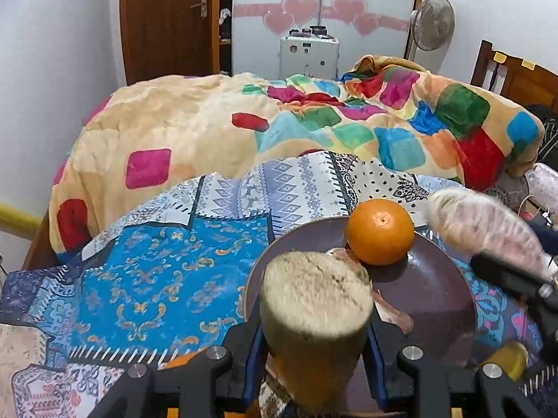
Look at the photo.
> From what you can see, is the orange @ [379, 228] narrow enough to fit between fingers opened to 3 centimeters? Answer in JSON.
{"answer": false}
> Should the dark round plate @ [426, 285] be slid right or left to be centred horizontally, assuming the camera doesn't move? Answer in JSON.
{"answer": "left"}
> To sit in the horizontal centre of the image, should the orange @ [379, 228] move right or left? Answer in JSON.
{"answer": "left"}
